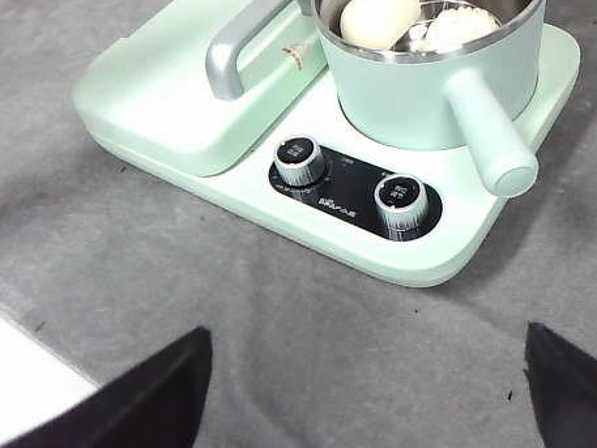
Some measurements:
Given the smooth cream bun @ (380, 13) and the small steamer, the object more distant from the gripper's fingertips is the smooth cream bun.
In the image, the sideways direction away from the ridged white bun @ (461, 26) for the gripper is left.
